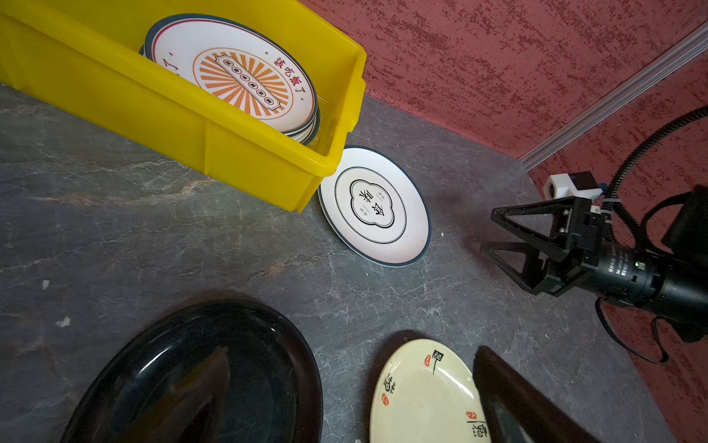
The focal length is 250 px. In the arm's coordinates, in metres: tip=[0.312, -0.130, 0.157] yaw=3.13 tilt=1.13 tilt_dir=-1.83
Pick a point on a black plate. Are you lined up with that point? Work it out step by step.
Black plate: pixel (274, 394)
Where the gripper would land, going straight down: (266, 386)
Offset right in the picture ≈ 0.007 m
Offset up in the picture ≈ -0.005 m
Picture right, in the arm's axes = (cos(yaw), sin(yaw)) = (cos(3.13), sin(3.13)) = (-1.000, 0.012)
Picture up, in the arm's axes = (-sin(yaw), cos(yaw)) = (-0.012, -1.000)
Move = offset right * picture right + offset up * picture up = 0.007 * (-1.000, 0.012) + (-0.005) * (-0.012, -1.000) = (-0.007, 0.005) m
Goal = tip + move = (0.312, -0.130) + (-0.007, 0.005) = (0.305, -0.125) m
Length of the move = sqrt((-0.007)^2 + 0.005^2) = 0.009 m
Lined up (within 0.02 m)? 0.009 < 0.02, so yes
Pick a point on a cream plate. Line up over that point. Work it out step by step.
Cream plate: pixel (426, 405)
Where the gripper would land, going straight down: (266, 386)
Offset right in the picture ≈ 0.164 m
Offset up in the picture ≈ -0.013 m
Picture right, in the arm's axes = (cos(yaw), sin(yaw)) = (cos(3.13), sin(3.13)) = (-1.000, 0.012)
Picture up, in the arm's axes = (-sin(yaw), cos(yaw)) = (-0.012, -1.000)
Move = offset right * picture right + offset up * picture up = 0.164 * (-1.000, 0.012) + (-0.013) * (-0.012, -1.000) = (-0.164, 0.015) m
Goal = tip + move = (0.312, -0.130) + (-0.164, 0.015) = (0.148, -0.115) m
Length of the move = sqrt((-0.164)^2 + 0.015^2) = 0.165 m
Lined up to begin with (within 0.02 m)? 0.165 >= 0.02, so no
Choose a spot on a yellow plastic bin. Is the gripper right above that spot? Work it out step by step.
Yellow plastic bin: pixel (70, 43)
Where the gripper would land, going straight down: (266, 386)
Offset right in the picture ≈ -0.177 m
Offset up in the picture ≈ 0.172 m
Picture right, in the arm's axes = (cos(yaw), sin(yaw)) = (cos(3.13), sin(3.13)) = (-1.000, 0.012)
Picture up, in the arm's axes = (-sin(yaw), cos(yaw)) = (-0.012, -1.000)
Move = offset right * picture right + offset up * picture up = -0.177 * (-1.000, 0.012) + 0.172 * (-0.012, -1.000) = (0.175, -0.174) m
Goal = tip + move = (0.312, -0.130) + (0.175, -0.174) = (0.487, -0.304) m
Length of the move = sqrt(0.175^2 + (-0.174)^2) = 0.247 m
Lined up (within 0.02 m)? 0.247 >= 0.02, so no
